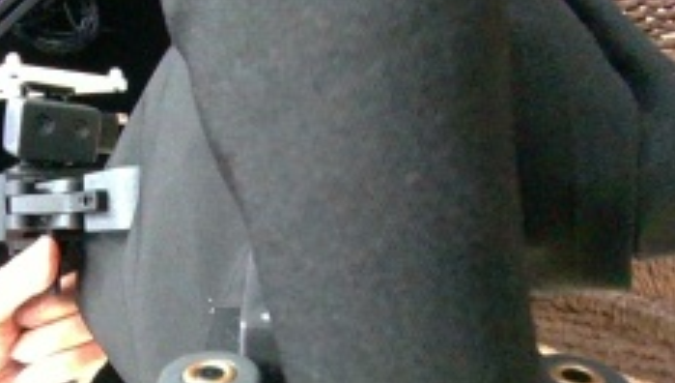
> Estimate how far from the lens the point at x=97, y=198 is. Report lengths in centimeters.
24 cm
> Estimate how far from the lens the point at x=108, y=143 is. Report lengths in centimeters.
34 cm
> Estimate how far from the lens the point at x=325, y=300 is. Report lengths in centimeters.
6 cm
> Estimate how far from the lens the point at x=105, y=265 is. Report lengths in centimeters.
25 cm
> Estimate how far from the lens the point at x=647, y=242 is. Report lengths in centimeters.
11 cm
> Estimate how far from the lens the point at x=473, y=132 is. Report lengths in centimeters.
6 cm
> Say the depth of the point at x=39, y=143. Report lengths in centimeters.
30 cm
